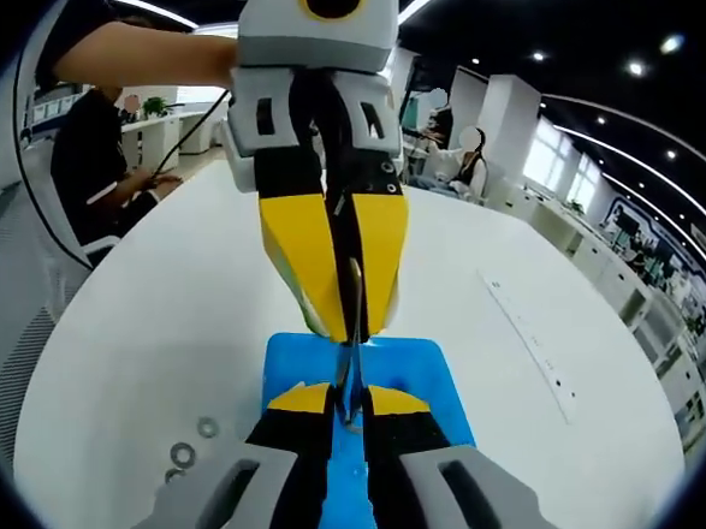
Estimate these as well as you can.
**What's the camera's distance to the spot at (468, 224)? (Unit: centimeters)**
61.3 centimeters.

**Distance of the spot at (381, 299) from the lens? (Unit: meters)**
0.079 meters.

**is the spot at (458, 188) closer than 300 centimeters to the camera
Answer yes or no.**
Yes.

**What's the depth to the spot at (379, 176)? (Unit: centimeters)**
9.2 centimeters.

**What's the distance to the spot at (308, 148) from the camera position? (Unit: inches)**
3.4 inches.

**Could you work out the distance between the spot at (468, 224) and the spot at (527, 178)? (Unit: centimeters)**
480.2 centimeters.

